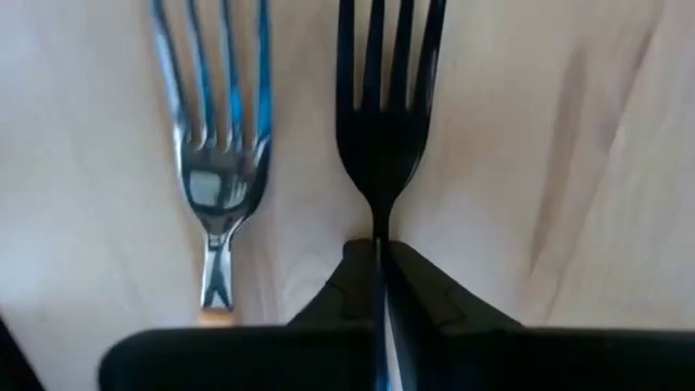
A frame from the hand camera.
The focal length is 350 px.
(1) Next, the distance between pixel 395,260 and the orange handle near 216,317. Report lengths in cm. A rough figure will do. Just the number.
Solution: 6
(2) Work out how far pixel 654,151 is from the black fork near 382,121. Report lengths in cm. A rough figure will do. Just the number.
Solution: 7
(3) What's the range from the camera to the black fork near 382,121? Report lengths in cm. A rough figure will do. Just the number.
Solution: 8
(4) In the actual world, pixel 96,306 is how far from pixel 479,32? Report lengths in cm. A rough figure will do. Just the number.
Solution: 12
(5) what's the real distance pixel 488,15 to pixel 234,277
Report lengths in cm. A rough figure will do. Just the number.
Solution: 9
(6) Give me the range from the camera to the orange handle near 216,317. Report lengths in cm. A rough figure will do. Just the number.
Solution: 10
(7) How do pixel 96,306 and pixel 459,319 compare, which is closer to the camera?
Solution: pixel 459,319
